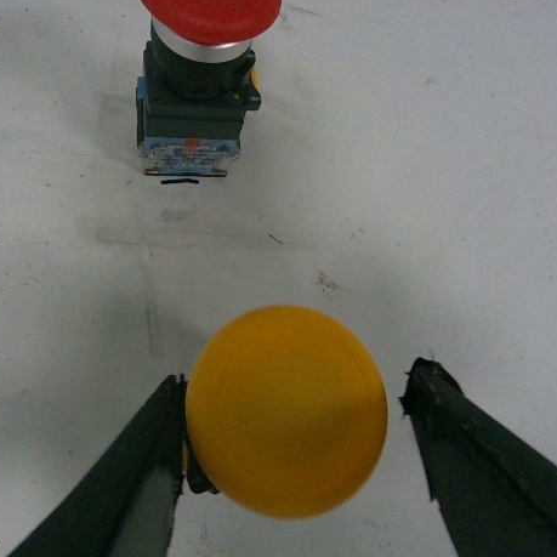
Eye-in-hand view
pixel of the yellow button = 286,409
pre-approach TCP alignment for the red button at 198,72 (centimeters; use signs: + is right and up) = (-1.9, 5.0)
